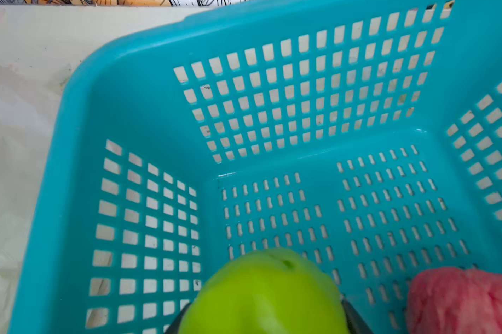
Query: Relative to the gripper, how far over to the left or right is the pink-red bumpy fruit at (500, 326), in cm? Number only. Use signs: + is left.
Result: -9.7
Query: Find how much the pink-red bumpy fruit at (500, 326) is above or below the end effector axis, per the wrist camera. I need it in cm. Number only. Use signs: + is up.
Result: -0.9
